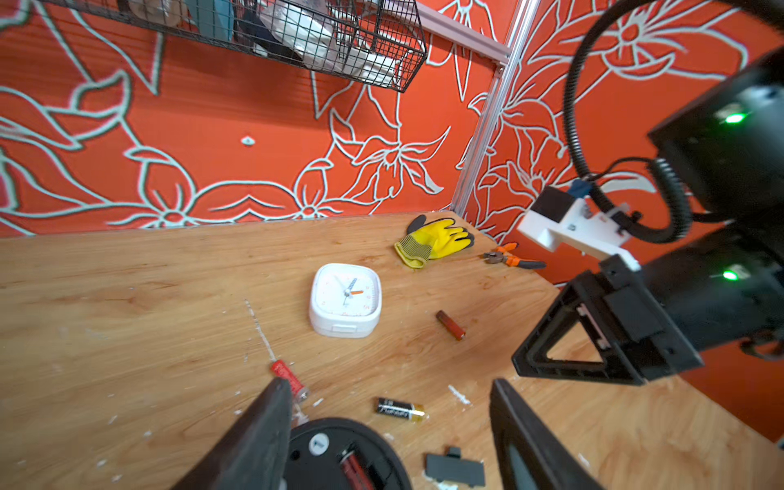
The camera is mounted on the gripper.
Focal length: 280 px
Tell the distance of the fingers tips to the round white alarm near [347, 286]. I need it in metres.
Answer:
Estimated at 0.292 metres.
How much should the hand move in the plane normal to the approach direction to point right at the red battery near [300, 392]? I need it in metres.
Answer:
Shift 0.094 metres left and 0.161 metres down.
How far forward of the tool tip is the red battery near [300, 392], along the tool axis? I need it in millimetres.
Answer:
114 millimetres ahead.
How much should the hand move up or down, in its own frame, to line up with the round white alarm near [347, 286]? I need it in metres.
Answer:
Shift 0.140 metres down.
